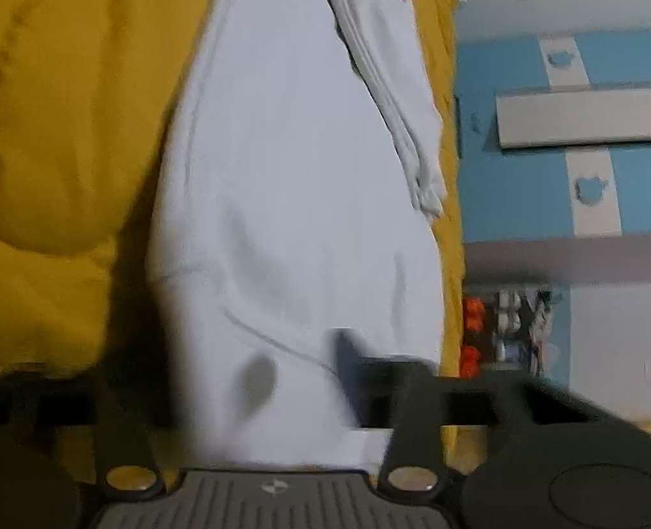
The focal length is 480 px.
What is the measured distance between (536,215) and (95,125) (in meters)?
1.93

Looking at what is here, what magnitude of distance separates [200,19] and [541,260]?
79.15 inches

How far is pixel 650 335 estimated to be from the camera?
6.207 feet

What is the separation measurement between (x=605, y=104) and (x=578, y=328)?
3.369 ft

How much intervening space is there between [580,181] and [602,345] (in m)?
0.78

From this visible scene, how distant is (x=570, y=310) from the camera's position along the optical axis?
6.778 feet

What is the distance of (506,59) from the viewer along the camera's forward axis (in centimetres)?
219.2

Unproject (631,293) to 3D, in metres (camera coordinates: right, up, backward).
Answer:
(1.487, -0.171, -1.985)

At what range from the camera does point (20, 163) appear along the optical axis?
86 mm

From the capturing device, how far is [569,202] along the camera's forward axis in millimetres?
1749

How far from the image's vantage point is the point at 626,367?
74.45 inches

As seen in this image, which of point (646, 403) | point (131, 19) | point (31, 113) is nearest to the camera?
point (31, 113)

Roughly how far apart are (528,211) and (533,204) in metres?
0.04

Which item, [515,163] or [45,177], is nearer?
[45,177]

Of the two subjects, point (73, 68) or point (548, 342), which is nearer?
point (73, 68)

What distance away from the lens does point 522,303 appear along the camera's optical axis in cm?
194.9

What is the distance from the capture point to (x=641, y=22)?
1907 mm

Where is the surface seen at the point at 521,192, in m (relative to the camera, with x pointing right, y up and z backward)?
(0.816, 0.279, -1.859)

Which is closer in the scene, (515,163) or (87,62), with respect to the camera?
(87,62)

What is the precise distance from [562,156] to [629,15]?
1.02 meters

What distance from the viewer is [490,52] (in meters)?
2.25

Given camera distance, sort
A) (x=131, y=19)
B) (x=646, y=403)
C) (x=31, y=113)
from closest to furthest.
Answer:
1. (x=31, y=113)
2. (x=131, y=19)
3. (x=646, y=403)

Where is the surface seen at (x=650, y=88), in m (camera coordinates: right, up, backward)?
(1.580, 0.775, -1.794)
